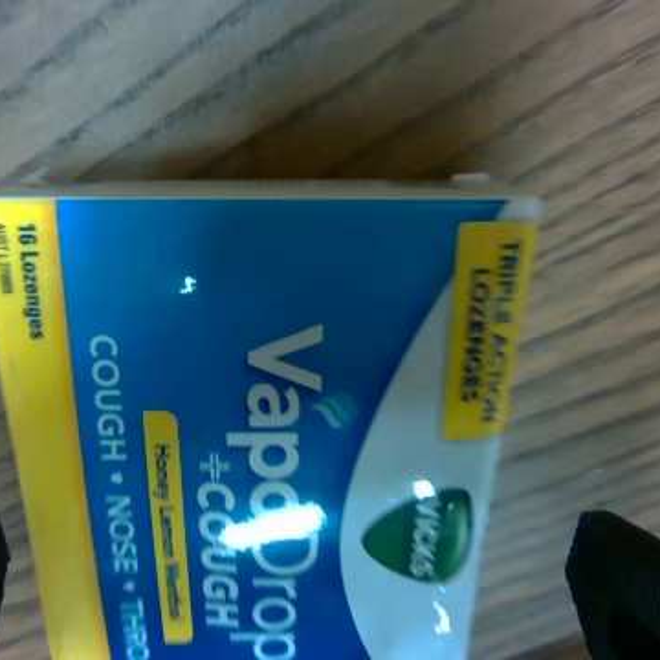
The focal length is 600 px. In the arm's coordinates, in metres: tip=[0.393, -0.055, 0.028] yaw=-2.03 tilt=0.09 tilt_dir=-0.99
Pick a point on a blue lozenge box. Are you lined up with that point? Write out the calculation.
Blue lozenge box: pixel (257, 330)
Going straight down, the gripper lands at: (276, 527)
Error right in the picture ≈ -0.003 m
Error up in the picture ≈ 0.034 m
Picture right, in the arm's axes = (cos(yaw), sin(yaw)) = (cos(-2.03), sin(-2.03)) = (-0.443, -0.896)
Picture up, in the arm's axes = (-sin(yaw), cos(yaw)) = (0.896, -0.443)
Move = error right × picture right + error up × picture up = -0.003 × (-0.443, -0.896) + 0.034 × (0.896, -0.443) = (0.032, -0.012) m
New position = tip + move = (0.393, -0.055) + (0.032, -0.012) = (0.425, -0.067) m
Distance to move = √(0.032² + (-0.012)²) = 0.034 m
Lined up (within 0.02 m)? 0.034 ≥ 0.02, so no
